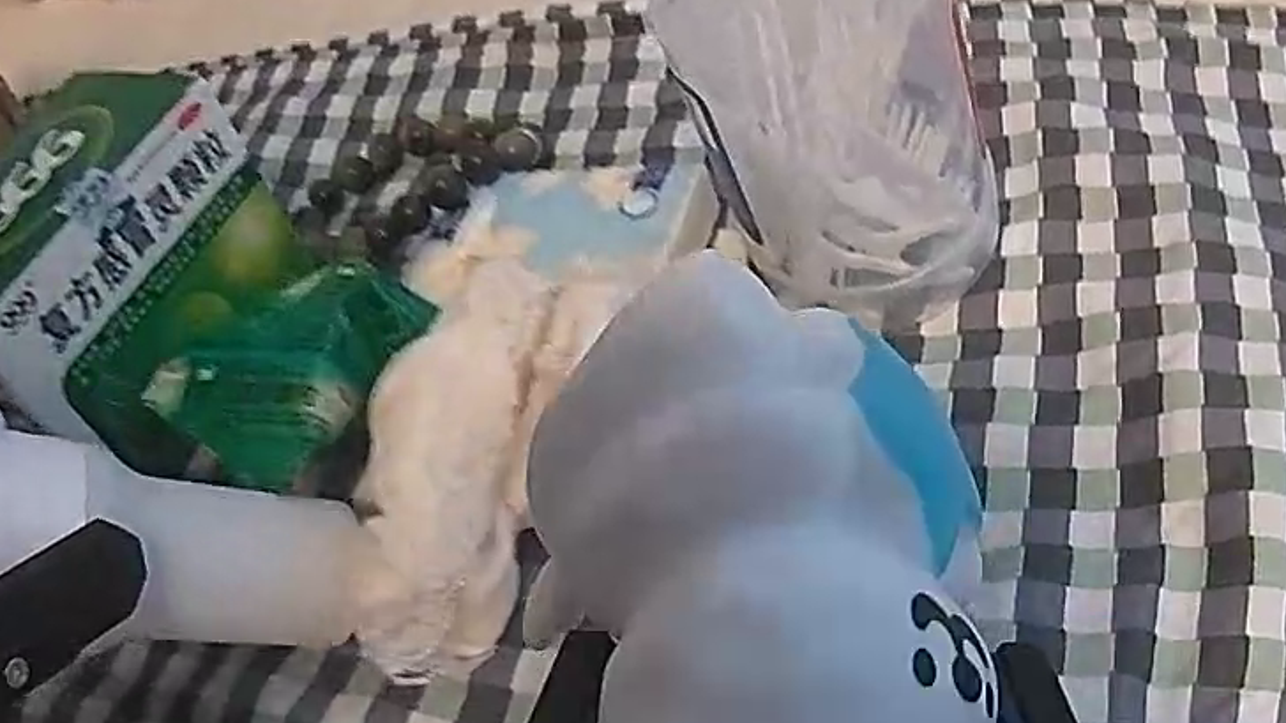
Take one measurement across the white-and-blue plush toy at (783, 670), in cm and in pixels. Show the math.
Real size ~ 3.7 cm
Edge pixels: (603, 686), (988, 652)
Size in pixels = sqrt((988 - 603)**2 + (686 - 652)**2) = 386 px
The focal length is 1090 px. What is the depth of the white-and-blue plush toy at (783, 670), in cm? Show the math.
Depth = focal length * real size / size in pixels = 1090 * 3.7 / 386 = 10.4 cm
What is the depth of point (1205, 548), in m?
0.205
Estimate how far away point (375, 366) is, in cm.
23.9
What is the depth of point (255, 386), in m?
0.228
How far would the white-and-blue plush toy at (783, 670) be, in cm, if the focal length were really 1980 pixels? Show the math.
Depth = focal length * real size / size in pixels = 1980 * 3.7 / 386 = 19.0 cm
